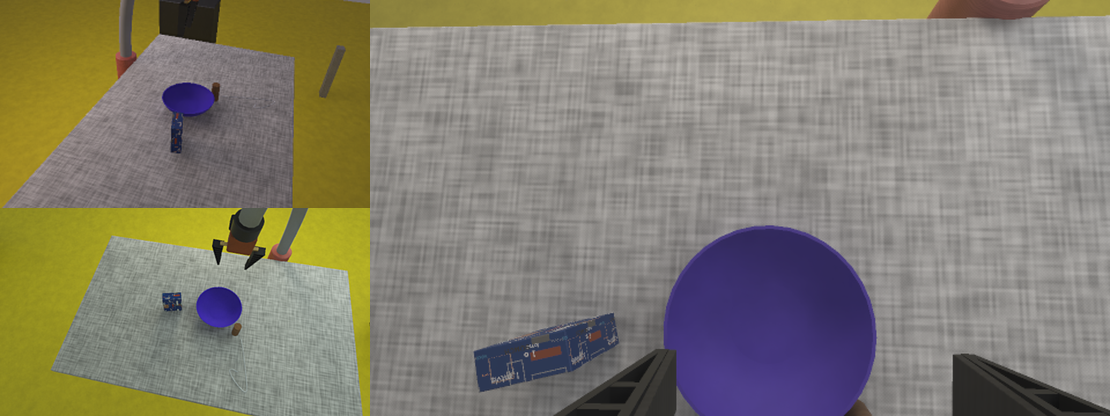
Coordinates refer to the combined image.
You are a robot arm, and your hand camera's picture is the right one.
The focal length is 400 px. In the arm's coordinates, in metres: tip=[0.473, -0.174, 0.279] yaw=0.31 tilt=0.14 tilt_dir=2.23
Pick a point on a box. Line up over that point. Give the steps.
Box: at (545, 353)
Where the gripper would land: (781, 294)
Gap right in the picture ≈ -0.175 m
Gap up in the picture ≈ -0.036 m
Picture right, in the arm's axes = (cos(yaw), sin(yaw)) = (cos(0.31), sin(0.31)) = (0.952, 0.305)
Picture up, in the arm's axes = (-sin(yaw), cos(yaw)) = (-0.305, 0.952)
Move = gap right * picture right + gap up * picture up = -0.175 * (0.952, 0.305) + (-0.036) * (-0.305, 0.952) = (-0.156, -0.088) m
New position = tip + move = (0.473, -0.174) + (-0.156, -0.088) = (0.317, -0.262) m
Distance to move = sqrt((-0.156)^2 + (-0.088)^2) = 0.179 m
Lined up before the move (within 0.02 m)? 0.179 >= 0.02, so no
